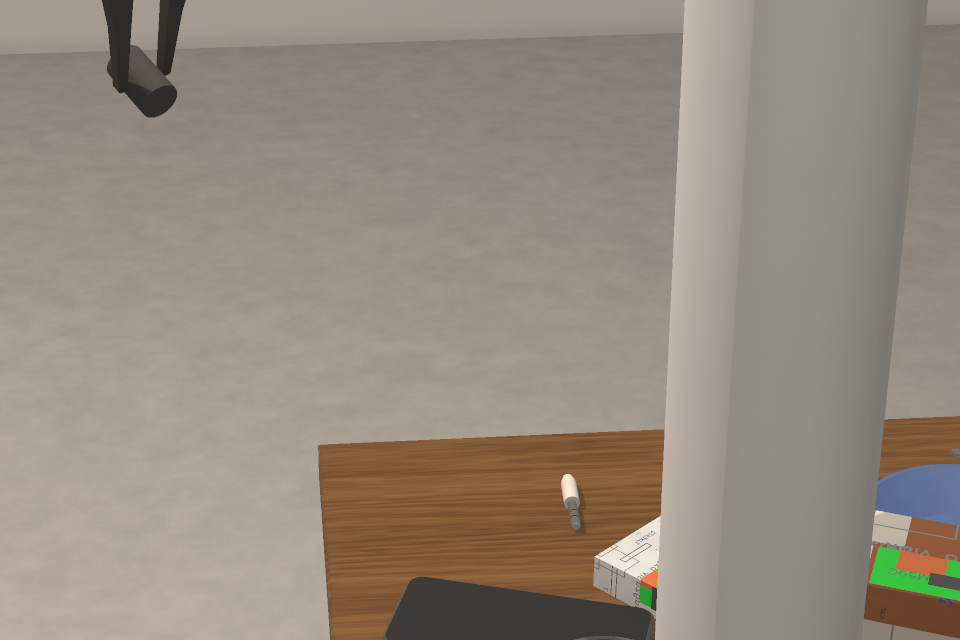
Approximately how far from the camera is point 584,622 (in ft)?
3.652

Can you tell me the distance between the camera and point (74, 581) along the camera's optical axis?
226.4 centimetres

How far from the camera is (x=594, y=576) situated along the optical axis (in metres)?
1.158

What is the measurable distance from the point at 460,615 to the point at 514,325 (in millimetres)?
1816

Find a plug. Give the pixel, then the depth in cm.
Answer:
(571, 499), 124.0 cm

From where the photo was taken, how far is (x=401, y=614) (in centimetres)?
111.8

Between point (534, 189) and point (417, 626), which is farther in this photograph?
point (534, 189)

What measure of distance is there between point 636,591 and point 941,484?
0.257 meters

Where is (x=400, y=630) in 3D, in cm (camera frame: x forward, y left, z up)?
(110.3, 4.8, -18.9)

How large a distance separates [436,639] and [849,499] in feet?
2.062

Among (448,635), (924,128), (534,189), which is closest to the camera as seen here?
(448,635)

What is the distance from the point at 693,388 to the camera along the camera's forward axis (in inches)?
19.29

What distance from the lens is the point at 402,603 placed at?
112.8 cm

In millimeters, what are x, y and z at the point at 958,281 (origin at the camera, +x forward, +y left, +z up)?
(3101, -818, 66)

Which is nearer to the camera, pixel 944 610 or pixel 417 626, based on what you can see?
pixel 944 610

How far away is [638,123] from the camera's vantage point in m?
3.779

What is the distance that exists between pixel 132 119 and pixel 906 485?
2756 mm

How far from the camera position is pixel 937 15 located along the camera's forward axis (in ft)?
14.526
